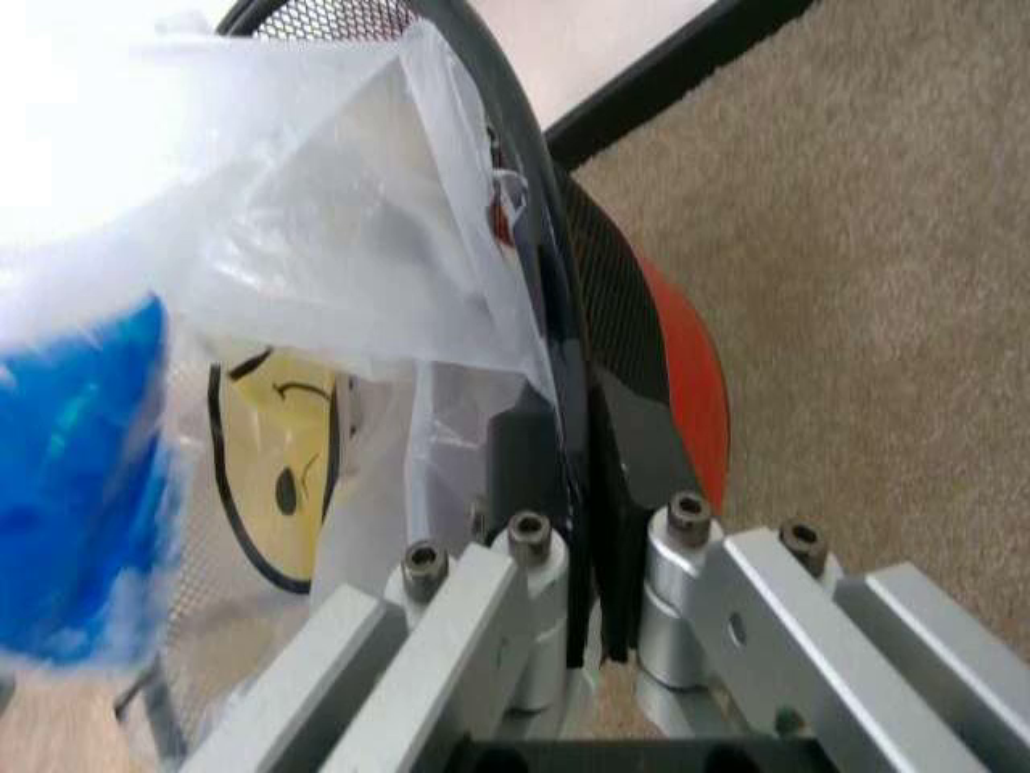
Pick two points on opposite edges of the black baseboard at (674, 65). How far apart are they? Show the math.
Physical size ≈ 4.3 cm
Edge pixels: (660, 45), (690, 88)
Size in pixels = √((690 - 660)² + (88 - 45)²) = 52 px
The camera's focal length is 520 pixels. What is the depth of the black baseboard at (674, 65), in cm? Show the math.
Distance from the camera = focal length × physical size / size in pixels = 520 × 4.3 / 52 = 43.0 cm
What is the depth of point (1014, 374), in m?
0.305
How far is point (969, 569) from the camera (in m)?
0.292
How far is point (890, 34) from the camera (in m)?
0.378
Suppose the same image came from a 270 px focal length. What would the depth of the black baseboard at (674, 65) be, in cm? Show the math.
Distance from the camera = focal length × physical size / size in pixels = 270 × 4.3 / 52 = 22.3 cm
